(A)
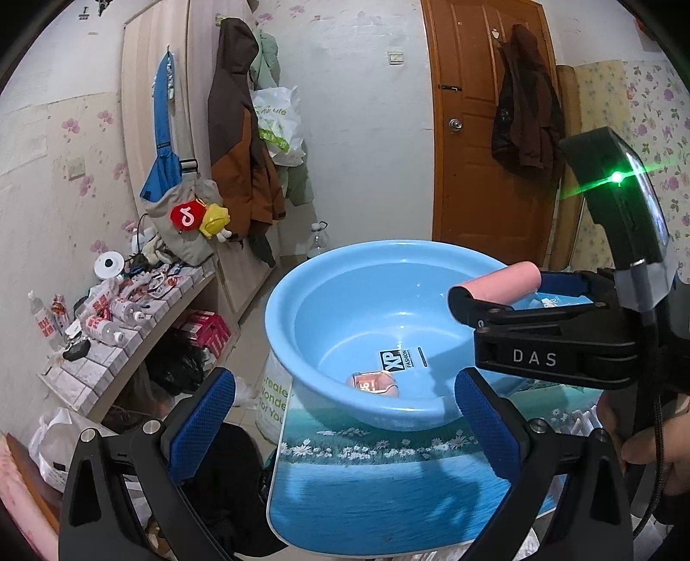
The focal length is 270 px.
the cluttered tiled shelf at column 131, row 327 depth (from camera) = 57.2 cm
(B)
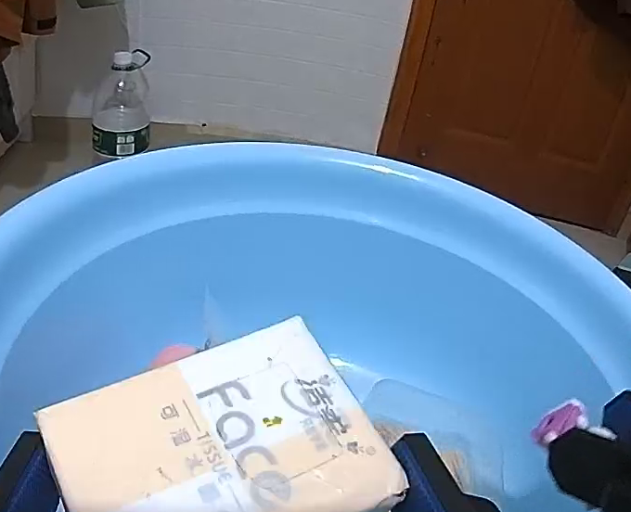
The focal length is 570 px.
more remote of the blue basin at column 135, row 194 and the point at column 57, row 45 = the point at column 57, row 45
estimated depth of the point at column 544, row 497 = 20.6 cm
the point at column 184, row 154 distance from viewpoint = 23.3 cm
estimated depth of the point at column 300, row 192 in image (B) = 25.4 cm
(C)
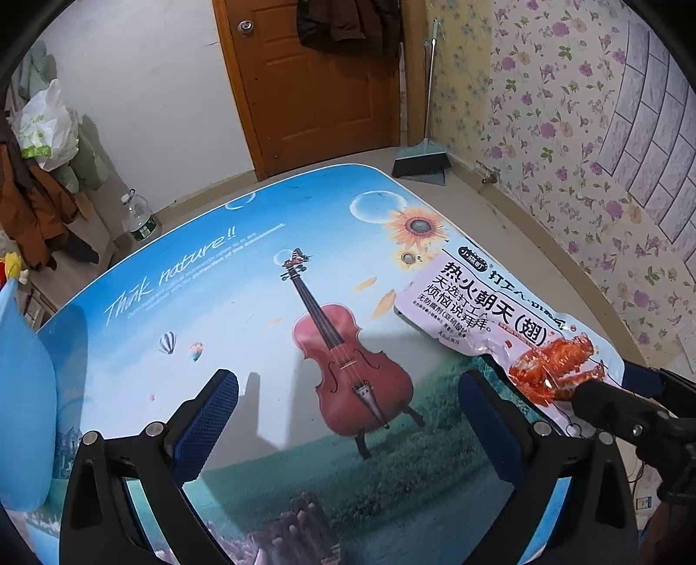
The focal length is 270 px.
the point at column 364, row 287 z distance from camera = 16.6 cm
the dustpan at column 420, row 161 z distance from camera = 118.9 cm
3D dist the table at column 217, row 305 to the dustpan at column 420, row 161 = 130.4 cm
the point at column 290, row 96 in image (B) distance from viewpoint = 156.0 cm
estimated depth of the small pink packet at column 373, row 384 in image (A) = 22.9 cm
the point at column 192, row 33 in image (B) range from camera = 142.9 cm
